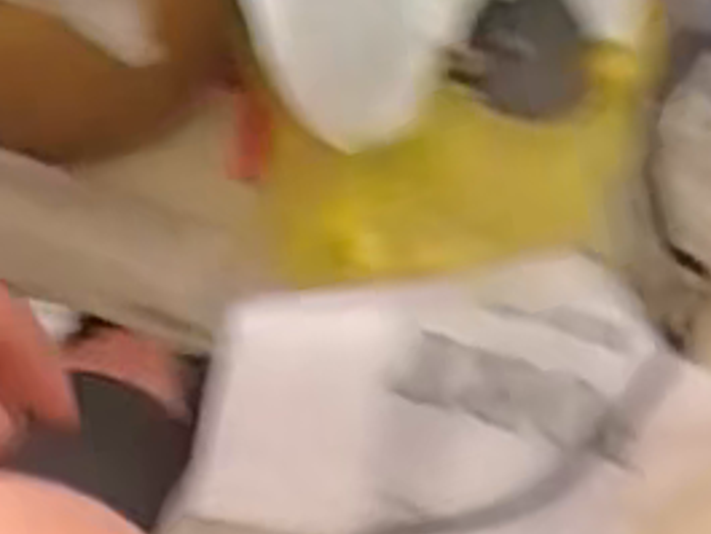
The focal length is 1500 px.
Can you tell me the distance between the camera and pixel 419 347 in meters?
0.68

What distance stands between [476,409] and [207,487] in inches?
5.01

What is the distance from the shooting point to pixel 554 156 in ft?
2.33

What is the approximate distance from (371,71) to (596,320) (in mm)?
167

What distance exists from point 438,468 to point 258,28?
0.22 m

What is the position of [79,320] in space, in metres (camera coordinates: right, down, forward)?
(-0.132, 0.026, 0.730)

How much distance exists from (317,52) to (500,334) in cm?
16.0

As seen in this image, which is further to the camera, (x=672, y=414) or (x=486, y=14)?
(x=486, y=14)

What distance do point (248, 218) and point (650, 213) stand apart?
19.3cm

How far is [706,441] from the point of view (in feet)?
2.30

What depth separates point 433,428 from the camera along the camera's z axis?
67.9 centimetres

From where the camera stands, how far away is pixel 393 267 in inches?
28.74

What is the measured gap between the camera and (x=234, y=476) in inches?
26.73

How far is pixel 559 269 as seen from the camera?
2.302 ft

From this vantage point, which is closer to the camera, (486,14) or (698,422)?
(698,422)

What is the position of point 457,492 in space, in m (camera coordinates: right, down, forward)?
(0.047, 0.104, 0.684)

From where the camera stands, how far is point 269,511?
0.69 m

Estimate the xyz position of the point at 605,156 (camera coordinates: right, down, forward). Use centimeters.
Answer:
(11.7, -5.1, 70.4)

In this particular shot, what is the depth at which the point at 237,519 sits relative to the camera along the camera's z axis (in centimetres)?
68.6

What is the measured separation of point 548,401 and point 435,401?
0.05 meters
